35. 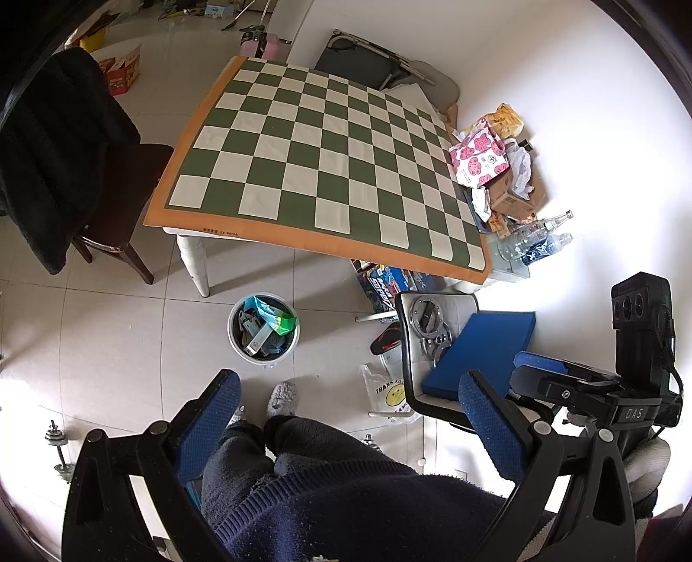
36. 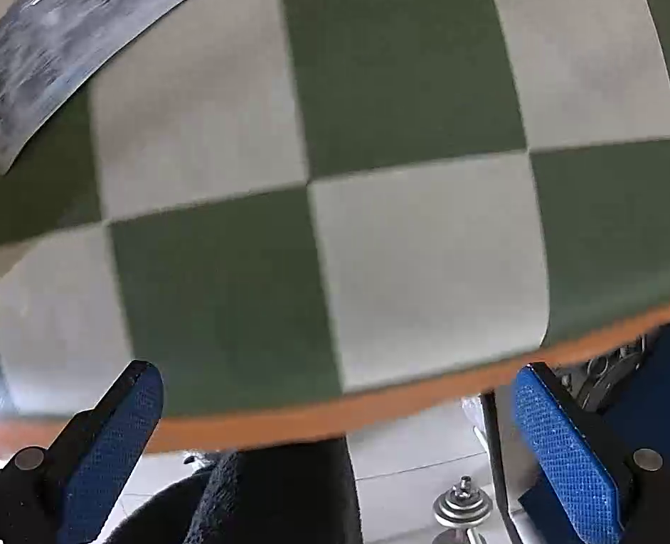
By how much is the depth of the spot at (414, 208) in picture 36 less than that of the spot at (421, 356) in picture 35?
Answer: 783 millimeters.
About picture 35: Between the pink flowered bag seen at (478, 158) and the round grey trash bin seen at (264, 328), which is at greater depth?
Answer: The round grey trash bin.
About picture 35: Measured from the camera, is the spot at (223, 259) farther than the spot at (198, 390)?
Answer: Yes.
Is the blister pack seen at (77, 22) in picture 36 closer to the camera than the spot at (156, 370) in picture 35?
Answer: Yes.
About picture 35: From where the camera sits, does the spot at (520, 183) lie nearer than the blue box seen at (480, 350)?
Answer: Yes.
